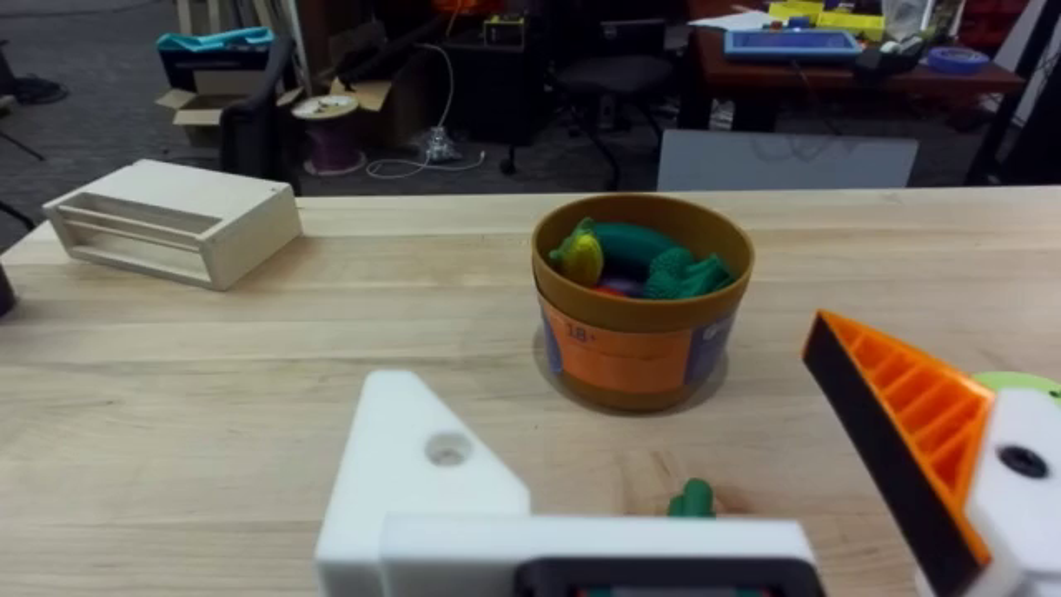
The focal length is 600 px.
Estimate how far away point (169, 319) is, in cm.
49.3
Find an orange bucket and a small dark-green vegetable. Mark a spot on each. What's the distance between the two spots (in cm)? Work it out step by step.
Orange bucket: pixel (639, 339), depth ≈ 35.0 cm
Small dark-green vegetable: pixel (692, 496), depth ≈ 31.6 cm
Offset in the image plane ≈ 8.3 cm
Depth offset = 35.0 − 31.6 = 3.4 cm
Distance = √(offset in the image plane² + depth offset²) = √(8.3² + 3.4²) = 9.0 cm
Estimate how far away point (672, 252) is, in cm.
40.8
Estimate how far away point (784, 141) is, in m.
1.512
